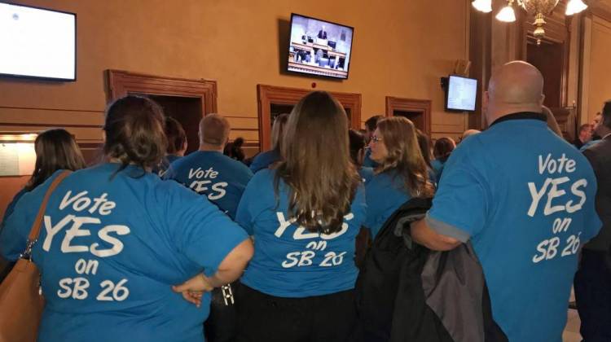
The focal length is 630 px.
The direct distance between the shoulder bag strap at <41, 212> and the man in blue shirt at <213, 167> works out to 4.5 ft.
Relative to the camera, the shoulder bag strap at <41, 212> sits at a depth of 6.5 ft.
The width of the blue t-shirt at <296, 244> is 1.7 ft.
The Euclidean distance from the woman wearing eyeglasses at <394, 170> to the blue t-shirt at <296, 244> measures 3.0 ft.
